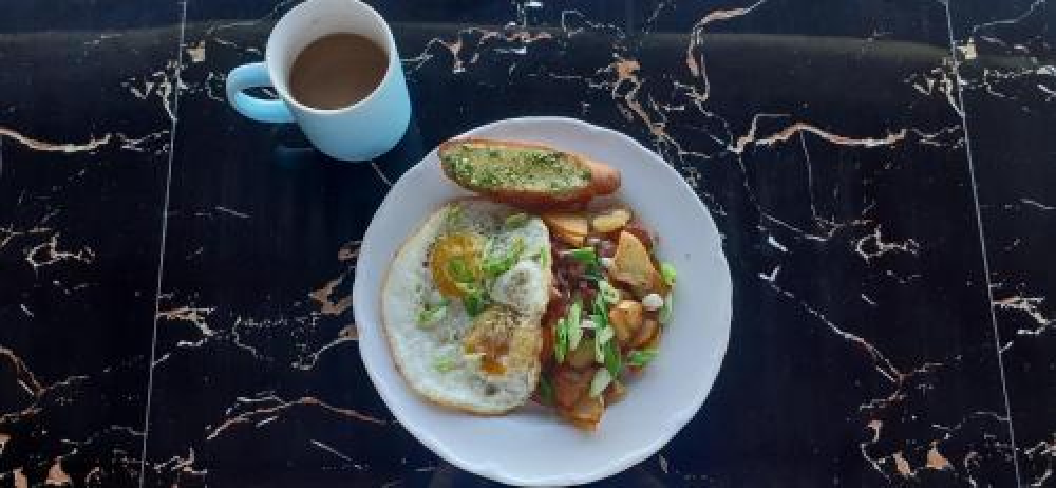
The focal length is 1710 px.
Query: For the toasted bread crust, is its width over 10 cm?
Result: no
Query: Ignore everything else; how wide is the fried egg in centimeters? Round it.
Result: about 11 cm
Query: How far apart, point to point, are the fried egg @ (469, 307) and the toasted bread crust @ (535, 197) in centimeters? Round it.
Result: about 9 cm
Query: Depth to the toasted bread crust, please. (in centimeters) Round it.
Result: about 116 cm
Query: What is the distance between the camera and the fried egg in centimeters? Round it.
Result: about 114 cm
